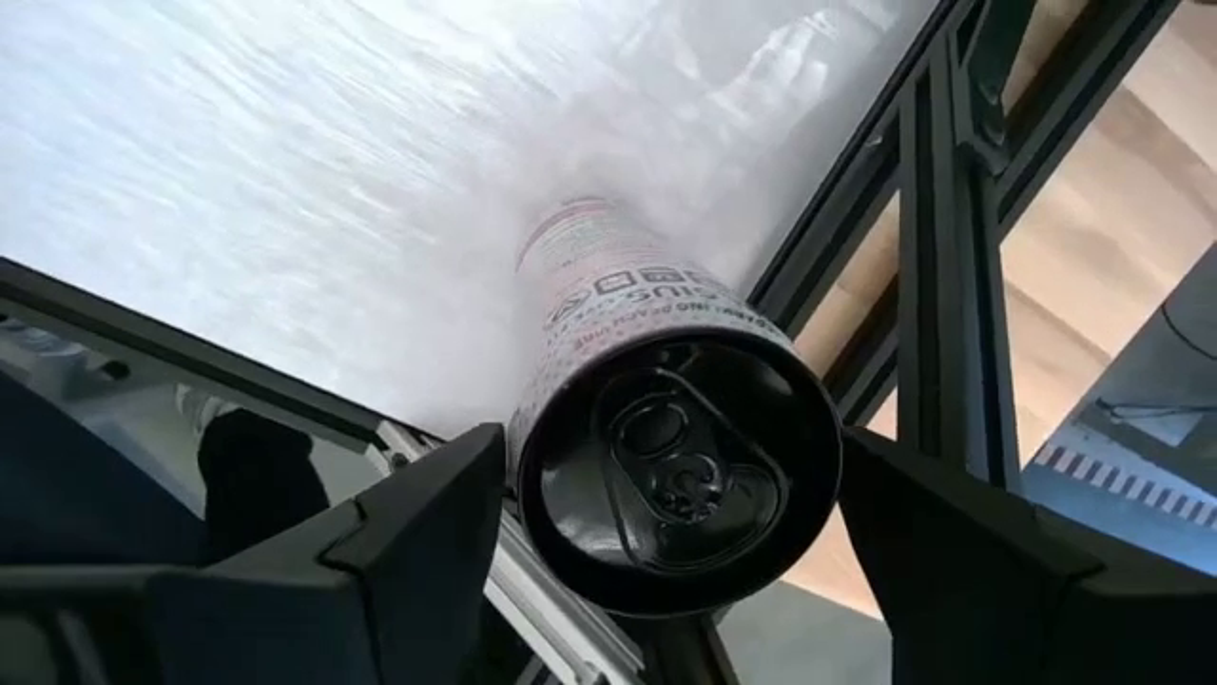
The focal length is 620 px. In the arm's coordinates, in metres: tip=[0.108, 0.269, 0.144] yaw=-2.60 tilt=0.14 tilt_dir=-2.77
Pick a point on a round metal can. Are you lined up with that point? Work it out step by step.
Round metal can: pixel (670, 429)
Spot straight below the gripper: (674, 450)
Offset right in the picture ≈ -0.001 m
Offset up in the picture ≈ 0.006 m
Picture right, in the arm's axes = (cos(yaw), sin(yaw)) = (cos(-2.60), sin(-2.60)) = (-0.857, -0.516)
Picture up, in the arm's axes = (-sin(yaw), cos(yaw)) = (0.516, -0.857)
Move = offset right × picture right + offset up × picture up = -0.001 × (-0.857, -0.516) + 0.006 × (0.516, -0.857) = (0.004, -0.005) m
Target = tip + move = (0.108, 0.269) + (0.004, -0.005) = (0.112, 0.264) m
Length of the move = √(0.004² + (-0.005)²) = 0.006 m
Lined up (within 0.02 m)? 0.006 < 0.02, so yes
